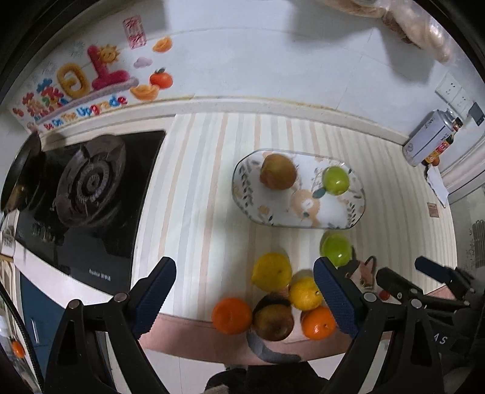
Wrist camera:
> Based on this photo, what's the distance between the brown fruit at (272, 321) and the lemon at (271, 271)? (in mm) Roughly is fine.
79 mm
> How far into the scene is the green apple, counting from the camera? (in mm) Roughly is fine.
323 mm
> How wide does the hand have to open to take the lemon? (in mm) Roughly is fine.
61 mm
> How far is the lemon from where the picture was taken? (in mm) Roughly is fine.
257 mm
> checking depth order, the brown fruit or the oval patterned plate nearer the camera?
the brown fruit
